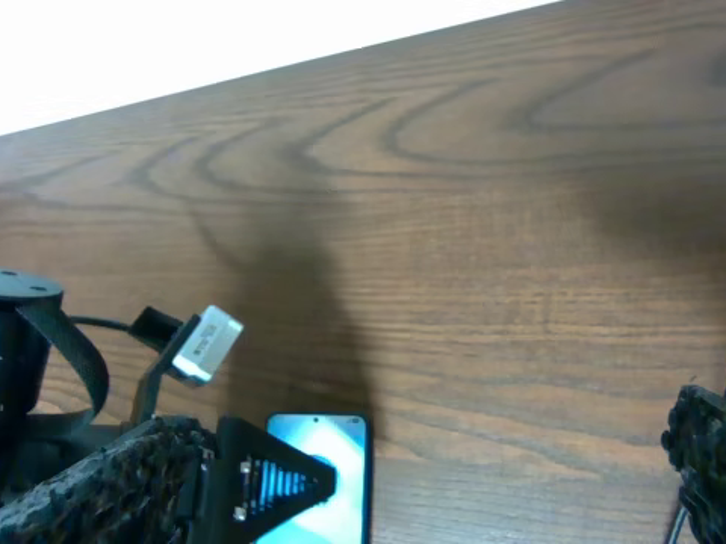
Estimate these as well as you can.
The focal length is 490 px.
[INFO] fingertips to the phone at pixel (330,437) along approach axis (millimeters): 184
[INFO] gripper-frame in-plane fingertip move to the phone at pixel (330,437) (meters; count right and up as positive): (-0.05, -0.17)
